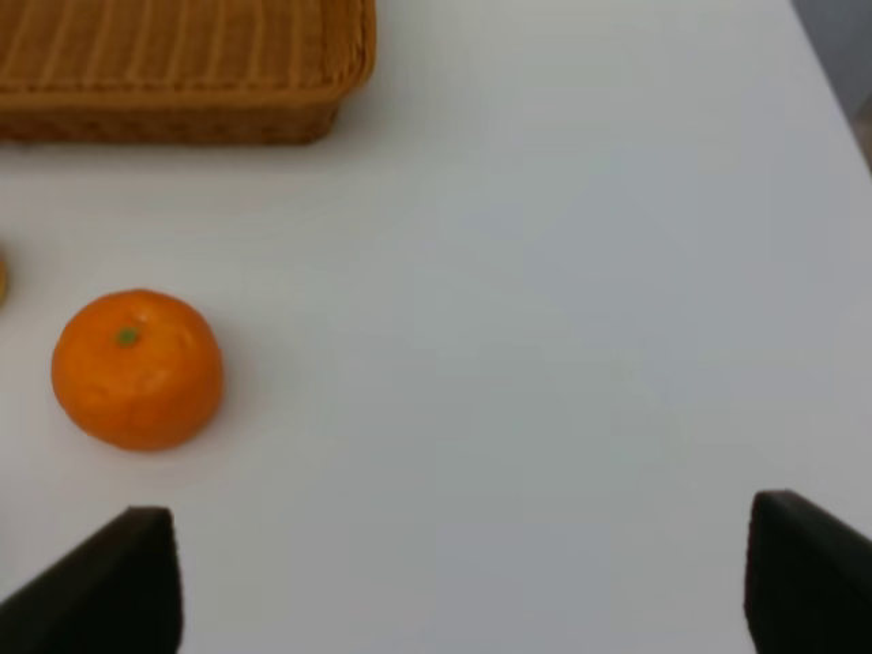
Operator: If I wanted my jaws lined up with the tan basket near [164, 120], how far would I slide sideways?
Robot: Left 14.0cm
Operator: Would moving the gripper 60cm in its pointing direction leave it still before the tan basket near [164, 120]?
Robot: No
